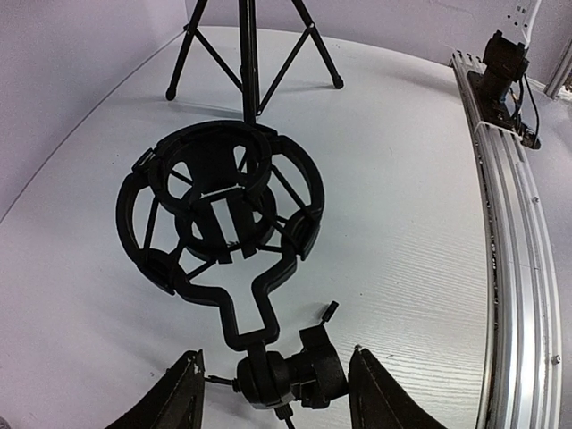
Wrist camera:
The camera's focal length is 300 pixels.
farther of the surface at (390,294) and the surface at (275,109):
the surface at (275,109)
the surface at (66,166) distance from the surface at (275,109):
36.8 centimetres
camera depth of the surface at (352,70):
56.7 centimetres
